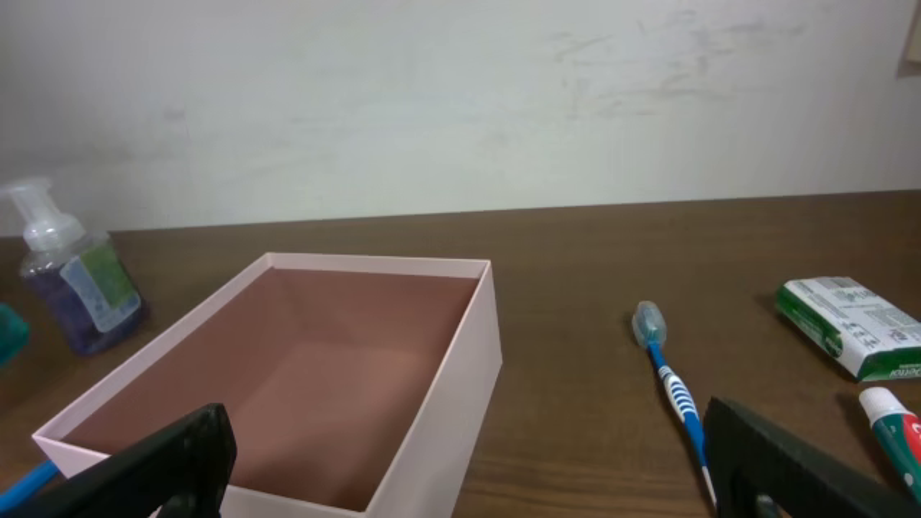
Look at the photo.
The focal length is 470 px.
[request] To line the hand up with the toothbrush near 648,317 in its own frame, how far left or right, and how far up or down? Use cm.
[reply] 14.6 right, 12.0 down
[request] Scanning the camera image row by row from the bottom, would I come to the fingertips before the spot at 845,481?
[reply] no
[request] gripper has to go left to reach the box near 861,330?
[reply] no
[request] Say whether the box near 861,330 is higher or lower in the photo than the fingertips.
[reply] higher
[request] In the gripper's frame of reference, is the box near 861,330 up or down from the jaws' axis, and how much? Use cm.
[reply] 9.9 down
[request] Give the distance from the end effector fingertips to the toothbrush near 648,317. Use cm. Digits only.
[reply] 30.2
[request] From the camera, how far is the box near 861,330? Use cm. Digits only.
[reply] 30.5
